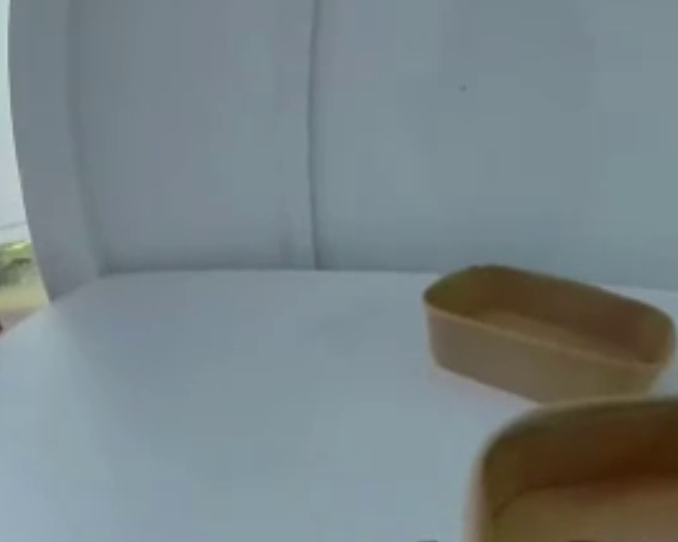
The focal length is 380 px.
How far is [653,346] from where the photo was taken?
209 millimetres

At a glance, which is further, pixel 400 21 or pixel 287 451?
pixel 400 21

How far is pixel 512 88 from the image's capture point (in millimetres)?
415

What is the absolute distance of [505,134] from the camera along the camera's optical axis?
432 mm

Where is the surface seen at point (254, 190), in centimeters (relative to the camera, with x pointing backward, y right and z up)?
(-48.9, -9.9, 9.3)

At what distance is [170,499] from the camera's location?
0.192m

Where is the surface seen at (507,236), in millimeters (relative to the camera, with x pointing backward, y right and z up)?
(-466, 208, 51)

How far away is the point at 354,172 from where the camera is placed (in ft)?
1.548

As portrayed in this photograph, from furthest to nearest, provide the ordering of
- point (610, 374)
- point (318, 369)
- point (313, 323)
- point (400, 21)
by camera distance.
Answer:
point (400, 21)
point (313, 323)
point (318, 369)
point (610, 374)

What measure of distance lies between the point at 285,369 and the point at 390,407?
8.9 centimetres

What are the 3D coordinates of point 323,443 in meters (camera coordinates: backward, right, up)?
(-0.214, -0.014, -0.096)

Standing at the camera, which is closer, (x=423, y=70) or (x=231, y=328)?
(x=231, y=328)

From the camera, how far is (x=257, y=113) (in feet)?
1.512

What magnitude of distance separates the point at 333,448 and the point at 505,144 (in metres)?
0.394

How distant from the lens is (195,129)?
47.3 centimetres

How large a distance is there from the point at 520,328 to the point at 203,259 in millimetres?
396

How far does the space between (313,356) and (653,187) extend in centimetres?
48.8

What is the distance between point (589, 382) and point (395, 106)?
37.3cm

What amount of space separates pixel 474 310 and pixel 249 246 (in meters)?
0.305

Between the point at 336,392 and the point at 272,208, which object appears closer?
the point at 336,392

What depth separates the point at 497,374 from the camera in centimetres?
22.3

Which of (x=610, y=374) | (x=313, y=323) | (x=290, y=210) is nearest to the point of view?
(x=610, y=374)

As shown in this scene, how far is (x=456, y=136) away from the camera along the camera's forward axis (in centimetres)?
44.2
